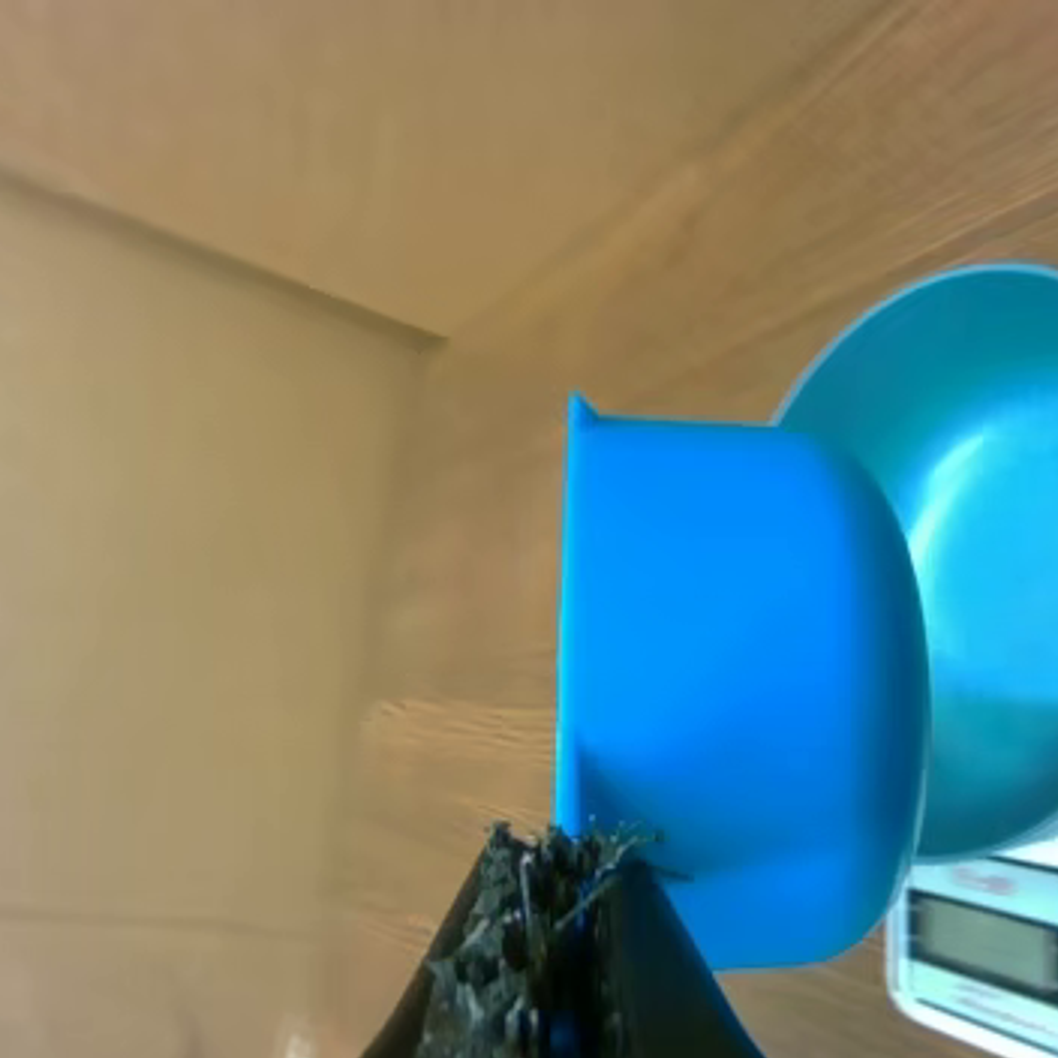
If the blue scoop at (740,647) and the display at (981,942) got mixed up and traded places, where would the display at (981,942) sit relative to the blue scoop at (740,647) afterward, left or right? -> Left
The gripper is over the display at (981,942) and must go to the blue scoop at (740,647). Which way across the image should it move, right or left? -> Left
